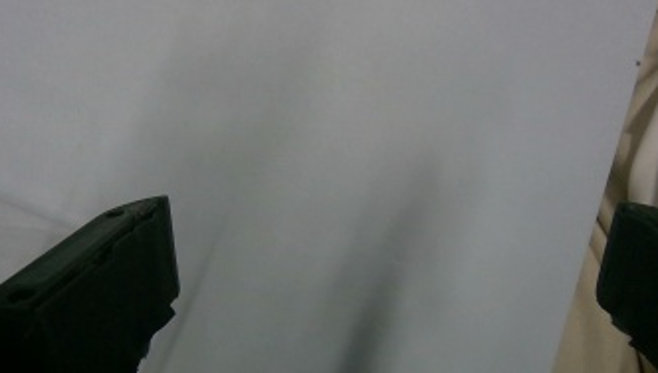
the spot at (433, 278) depth	17.7 centimetres
the spot at (157, 171)–the spot at (163, 133) distance	1.6 centimetres
straight-line distance the spot at (433, 278) to the spot at (149, 157)	12.9 centimetres
estimated depth of the spot at (149, 157)	18.4 centimetres
